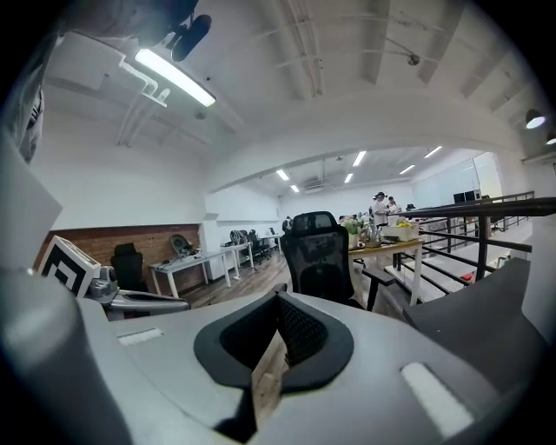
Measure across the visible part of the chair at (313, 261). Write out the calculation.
Real size ≈ 47.1 cm
Opposite edges: (287, 265), (348, 256)
Size in the image = √((348 - 287)² + (265 - 256)²) = 62 px
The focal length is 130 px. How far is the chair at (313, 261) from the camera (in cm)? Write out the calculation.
Distance = focal length × real size / size in the image = 130 × 47.1 / 62 = 98.8 cm
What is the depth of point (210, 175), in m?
2.781
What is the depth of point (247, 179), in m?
2.587
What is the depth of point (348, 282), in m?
0.878
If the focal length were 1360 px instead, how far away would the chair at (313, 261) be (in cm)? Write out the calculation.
Distance = focal length × real size / size in the image = 1360 × 47.1 / 62 = 1033.2 cm
